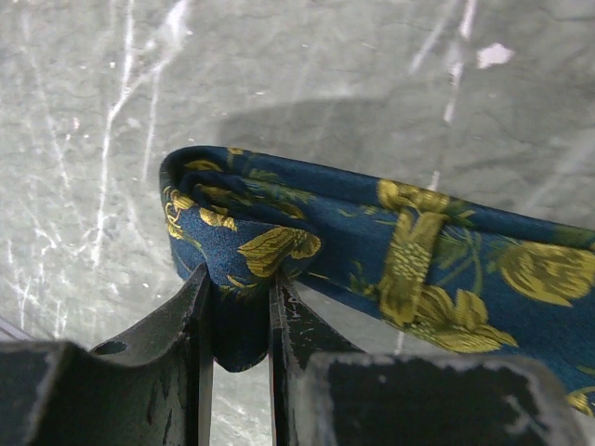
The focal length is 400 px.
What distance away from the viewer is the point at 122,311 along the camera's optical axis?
0.262 meters

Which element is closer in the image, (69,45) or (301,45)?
(301,45)

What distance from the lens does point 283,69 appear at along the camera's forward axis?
15.1 cm

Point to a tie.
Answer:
(446, 269)

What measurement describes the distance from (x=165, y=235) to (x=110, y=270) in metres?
0.067

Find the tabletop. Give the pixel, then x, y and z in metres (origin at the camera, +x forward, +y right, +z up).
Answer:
(9, 139), at (0.256, -0.196, 0.057)

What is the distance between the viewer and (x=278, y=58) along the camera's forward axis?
0.495 ft

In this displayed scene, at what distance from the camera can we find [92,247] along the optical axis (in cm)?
25.3

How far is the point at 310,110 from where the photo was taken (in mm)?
152

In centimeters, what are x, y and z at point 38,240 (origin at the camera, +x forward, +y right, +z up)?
(28.4, -19.4, -1.3)

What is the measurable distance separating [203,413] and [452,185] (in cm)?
10.6

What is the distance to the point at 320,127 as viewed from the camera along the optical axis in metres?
0.153

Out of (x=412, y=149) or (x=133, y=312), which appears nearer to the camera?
(x=412, y=149)

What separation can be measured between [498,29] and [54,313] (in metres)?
0.350

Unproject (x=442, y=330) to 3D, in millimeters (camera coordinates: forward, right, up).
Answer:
(145, 51, -38)

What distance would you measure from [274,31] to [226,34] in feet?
0.072

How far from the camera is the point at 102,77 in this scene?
0.196 metres

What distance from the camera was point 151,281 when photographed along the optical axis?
0.773 feet
